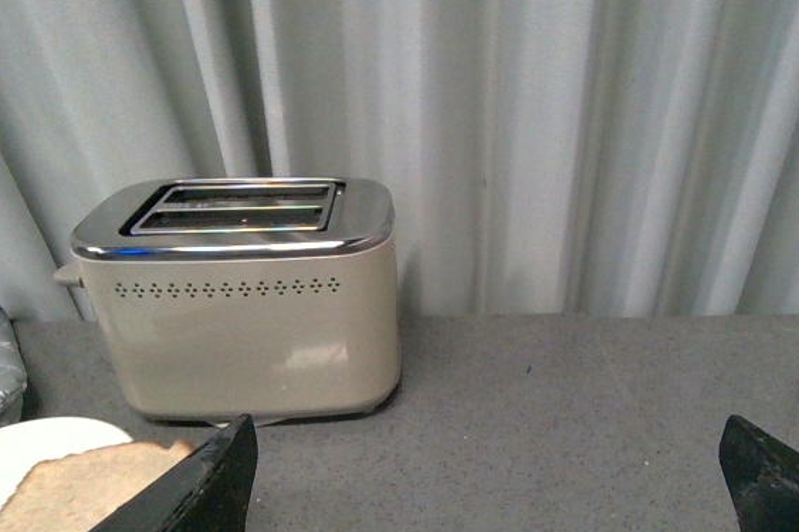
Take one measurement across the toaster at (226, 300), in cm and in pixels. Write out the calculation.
True size: about 23.8 cm
Opposite edges: (92, 305), (395, 296)
Size in the image = sqrt((395 - 92)^2 + (305 - 296)^2) = 303 px
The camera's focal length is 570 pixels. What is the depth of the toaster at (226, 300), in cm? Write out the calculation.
Distance from the camera = focal length * true size / size in the image = 570 * 23.8 / 303 = 44.8 cm
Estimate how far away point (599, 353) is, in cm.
60.9
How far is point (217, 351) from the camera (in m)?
0.457
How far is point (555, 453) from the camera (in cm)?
47.9
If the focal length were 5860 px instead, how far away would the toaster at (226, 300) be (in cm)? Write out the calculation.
Distance from the camera = focal length * true size / size in the image = 5860 * 23.8 / 303 = 460.3 cm
